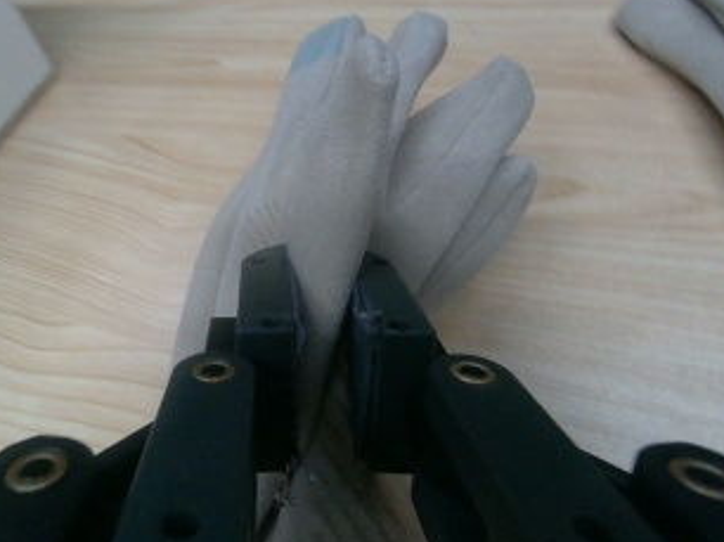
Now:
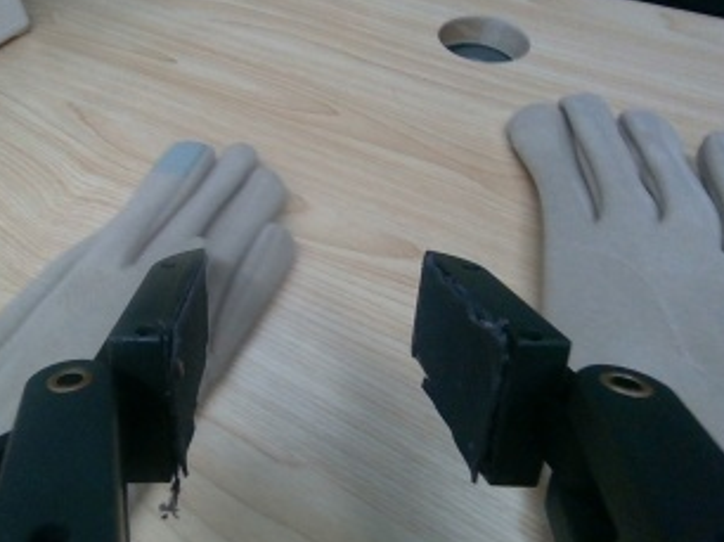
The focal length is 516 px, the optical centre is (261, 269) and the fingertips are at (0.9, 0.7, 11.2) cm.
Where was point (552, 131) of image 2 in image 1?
[677, 11]
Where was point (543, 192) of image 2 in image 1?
[700, 80]
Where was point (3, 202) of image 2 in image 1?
[98, 256]
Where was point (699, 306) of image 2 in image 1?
out of view
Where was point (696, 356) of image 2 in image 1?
out of view
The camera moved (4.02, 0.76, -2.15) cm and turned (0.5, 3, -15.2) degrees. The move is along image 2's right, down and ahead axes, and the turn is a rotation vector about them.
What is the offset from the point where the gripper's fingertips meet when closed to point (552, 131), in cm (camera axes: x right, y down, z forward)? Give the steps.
In image 1: (677, 11)
Lens distortion: small
Without the rotation = (677, 11) rotated by (-0.5, -3, 15.2) degrees = (682, 136)
Shift in x = 682 - 552 = 130 px
Pixels from centre = 682 - 261 = 421 px
Depth = (focal length × move right - pixels from centre × move ahead) / shift = (516 × 4.02 - 421 × (-2.15)) / 130 = (2074.32 - (-905.15)) / 130 = 2979.47 / 130 = 22.9 cm
Right of the camera = (x - centre x) × depth / focal length = (552 - 261) × 22.9 / 516 = 12.9 cm
Down from the camera = (y - centre y) × depth / focal length = (131 - 269) × 22.9 / 516 = -6.1 cm
From the fingertips = (right, down, depth) - fingertips = (12.9, -6.1, 22.9) - (0.9, 0.7, 11.2) = (12.0, -6.8, 11.7) cm
Between the fingers? no
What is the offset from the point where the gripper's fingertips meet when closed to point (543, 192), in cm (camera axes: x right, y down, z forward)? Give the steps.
In image 1: (700, 80)
Lens distortion: small
Without the rotation = (700, 80) rotated by (-0.5, -3, 15.2) degrees = (686, 206)
Shift in x = 686 - 543 = 143 px
Pixels from centre = 686 - 261 = 425 px
Depth = (focal length × move right - pixels from centre × move ahead) / shift = (516 × 4.02 - 425 × (-2.15)) / 143 = (2074.32 - (-913.75)) / 143 = 2988.07 / 143 = 20.9 cm
Right of the camera = (x - centre x) × depth / focal length = (543 - 261) × 20.9 / 516 = 11.4 cm
Down from the camera = (y - centre y) × depth / focal length = (192 - 269) × 20.9 / 516 = -3.1 cm
From the fingertips = (right, down, depth) - fingertips = (11.4, -3.1, 20.9) - (0.9, 0.7, 11.2) = (10.5, -3.8, 9.7) cm
Between the fingers? no
